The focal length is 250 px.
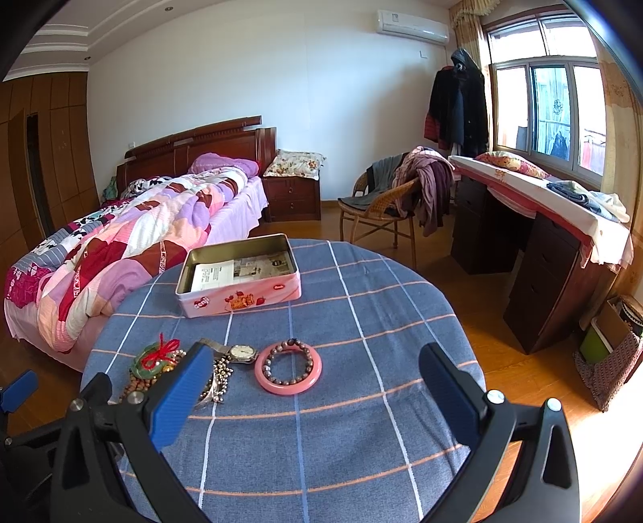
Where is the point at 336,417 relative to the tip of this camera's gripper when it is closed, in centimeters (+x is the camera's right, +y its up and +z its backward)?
(2.1, -10.3, -8.2)

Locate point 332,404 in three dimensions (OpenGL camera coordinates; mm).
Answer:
(19, -131, -225)

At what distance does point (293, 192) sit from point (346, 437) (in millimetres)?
2185

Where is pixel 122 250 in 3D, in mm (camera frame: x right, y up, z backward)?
(-746, 93, -746)

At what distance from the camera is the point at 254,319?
0.345 meters

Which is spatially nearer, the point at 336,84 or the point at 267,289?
the point at 267,289

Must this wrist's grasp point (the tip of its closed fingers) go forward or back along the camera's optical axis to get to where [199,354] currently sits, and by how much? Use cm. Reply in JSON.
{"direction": "back", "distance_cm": 3.6}

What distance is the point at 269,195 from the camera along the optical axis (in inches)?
86.06

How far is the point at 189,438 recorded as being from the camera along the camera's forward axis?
183 mm

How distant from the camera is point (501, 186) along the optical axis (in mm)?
909

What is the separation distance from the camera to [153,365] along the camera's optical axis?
8.65 inches

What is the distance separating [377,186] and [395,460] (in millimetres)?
1581

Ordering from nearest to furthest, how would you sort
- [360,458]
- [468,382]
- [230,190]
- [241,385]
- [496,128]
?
[468,382], [360,458], [241,385], [230,190], [496,128]

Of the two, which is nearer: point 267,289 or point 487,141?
point 267,289

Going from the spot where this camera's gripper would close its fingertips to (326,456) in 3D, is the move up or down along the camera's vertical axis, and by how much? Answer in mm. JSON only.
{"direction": "down", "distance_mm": 125}

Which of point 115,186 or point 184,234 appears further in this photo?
point 115,186

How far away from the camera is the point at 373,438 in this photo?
185mm

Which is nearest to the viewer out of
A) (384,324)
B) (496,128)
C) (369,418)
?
(369,418)

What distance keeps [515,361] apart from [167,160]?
3.255m

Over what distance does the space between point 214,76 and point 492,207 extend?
108.97 inches

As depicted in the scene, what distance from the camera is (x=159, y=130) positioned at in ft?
6.736

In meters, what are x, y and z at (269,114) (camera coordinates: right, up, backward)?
(-0.446, 1.601, -2.074)

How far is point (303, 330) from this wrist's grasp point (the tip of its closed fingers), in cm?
19.8

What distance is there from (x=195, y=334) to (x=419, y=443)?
31.3 centimetres

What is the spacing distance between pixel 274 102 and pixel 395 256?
6.194 feet

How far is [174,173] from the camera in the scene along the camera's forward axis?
2.137 metres

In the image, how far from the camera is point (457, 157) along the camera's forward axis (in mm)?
1272
